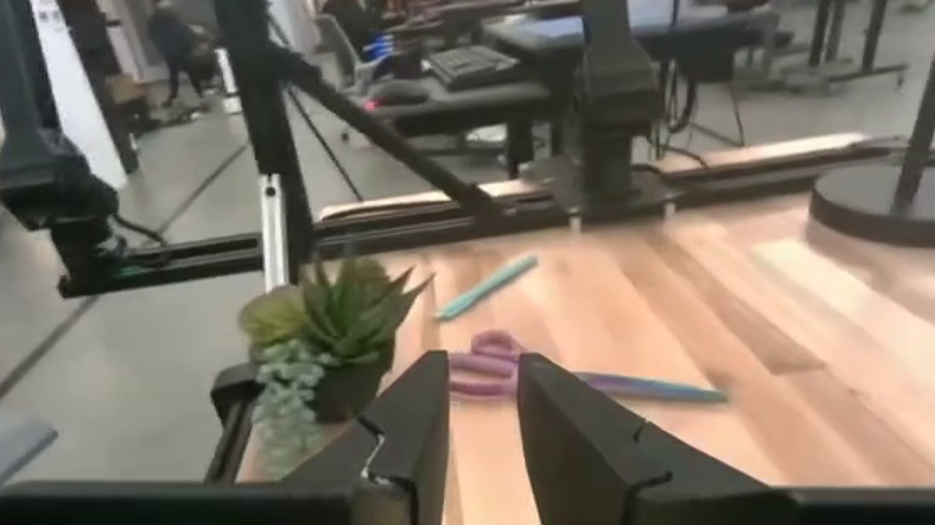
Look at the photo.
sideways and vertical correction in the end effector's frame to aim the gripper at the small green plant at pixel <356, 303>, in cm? Left: 5.9 centimetres, down: 8.1 centimetres
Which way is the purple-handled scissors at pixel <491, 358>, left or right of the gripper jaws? Right
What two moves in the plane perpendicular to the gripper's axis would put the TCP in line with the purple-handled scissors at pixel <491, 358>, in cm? Right: 3.3 centimetres, down: 14.5 centimetres
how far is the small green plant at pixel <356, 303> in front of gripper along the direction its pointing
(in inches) 8.8 inches
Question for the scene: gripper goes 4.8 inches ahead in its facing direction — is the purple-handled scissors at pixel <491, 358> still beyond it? Yes
